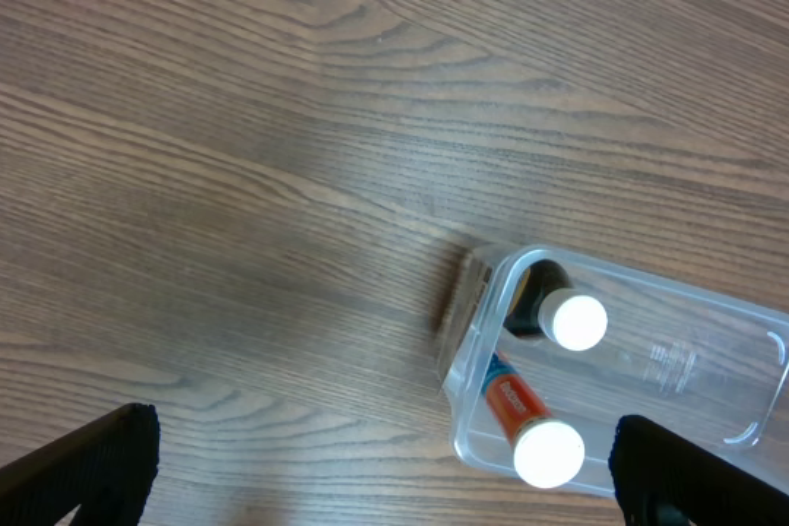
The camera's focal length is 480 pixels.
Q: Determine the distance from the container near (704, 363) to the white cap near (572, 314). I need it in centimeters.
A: About 23.1 cm.
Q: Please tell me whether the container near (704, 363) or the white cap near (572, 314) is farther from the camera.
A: The container.
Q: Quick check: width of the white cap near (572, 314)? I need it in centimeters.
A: About 3.4 cm.
